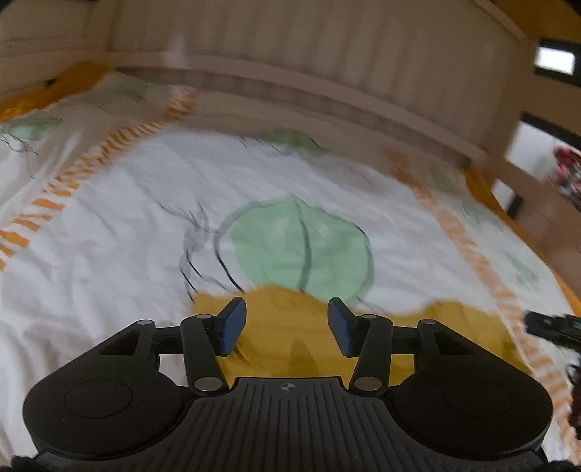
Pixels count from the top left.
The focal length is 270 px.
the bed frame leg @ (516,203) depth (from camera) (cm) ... 84
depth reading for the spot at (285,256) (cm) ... 37
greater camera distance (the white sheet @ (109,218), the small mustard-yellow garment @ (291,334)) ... white sheet
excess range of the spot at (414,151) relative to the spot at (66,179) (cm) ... 67
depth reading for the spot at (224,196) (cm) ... 45
